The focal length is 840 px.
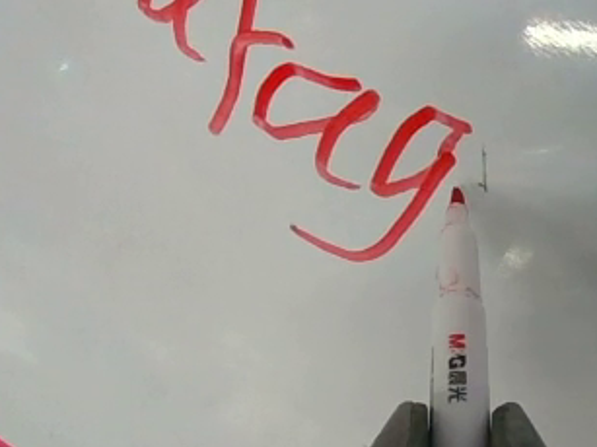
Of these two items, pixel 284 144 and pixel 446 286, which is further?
pixel 284 144

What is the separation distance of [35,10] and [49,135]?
36mm

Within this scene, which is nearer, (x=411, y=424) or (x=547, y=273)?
(x=411, y=424)

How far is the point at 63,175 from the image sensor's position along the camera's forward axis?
256 millimetres

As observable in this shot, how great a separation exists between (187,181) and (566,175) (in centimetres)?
10.3

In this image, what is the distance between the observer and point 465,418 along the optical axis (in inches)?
5.11

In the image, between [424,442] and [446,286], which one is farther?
[446,286]

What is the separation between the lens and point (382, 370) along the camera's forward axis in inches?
8.86

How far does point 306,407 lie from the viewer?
251 mm

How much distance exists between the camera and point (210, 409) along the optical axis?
0.277 m

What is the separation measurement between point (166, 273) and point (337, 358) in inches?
2.24

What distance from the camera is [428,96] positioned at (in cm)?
17.5

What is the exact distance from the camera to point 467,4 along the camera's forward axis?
0.160 metres

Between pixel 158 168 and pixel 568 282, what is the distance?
11.2 cm

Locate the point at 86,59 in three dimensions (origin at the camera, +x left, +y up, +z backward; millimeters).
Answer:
(50, 40, -226)

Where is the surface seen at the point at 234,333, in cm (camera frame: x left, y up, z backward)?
(1.8, -3.2, -25.2)

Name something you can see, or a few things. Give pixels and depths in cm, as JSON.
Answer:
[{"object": "marker", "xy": [457, 329], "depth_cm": 14.5}]

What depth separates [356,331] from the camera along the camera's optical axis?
0.223 m
